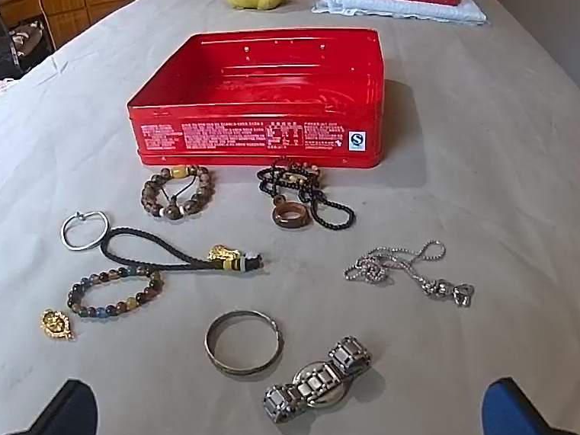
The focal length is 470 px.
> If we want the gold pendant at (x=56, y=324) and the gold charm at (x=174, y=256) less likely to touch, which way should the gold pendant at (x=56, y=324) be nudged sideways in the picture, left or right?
left
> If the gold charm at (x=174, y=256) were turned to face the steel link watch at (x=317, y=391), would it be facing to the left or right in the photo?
right
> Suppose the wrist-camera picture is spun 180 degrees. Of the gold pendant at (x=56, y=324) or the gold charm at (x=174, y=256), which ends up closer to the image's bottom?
the gold charm
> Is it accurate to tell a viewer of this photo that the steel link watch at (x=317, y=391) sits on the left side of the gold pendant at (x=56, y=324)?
no
